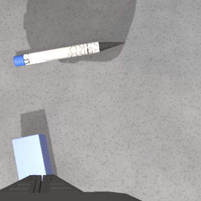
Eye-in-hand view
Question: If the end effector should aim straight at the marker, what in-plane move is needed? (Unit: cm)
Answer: right by 1.3 and up by 7.7

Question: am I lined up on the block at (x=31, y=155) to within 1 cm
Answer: No.

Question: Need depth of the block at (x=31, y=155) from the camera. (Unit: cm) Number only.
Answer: 23.6

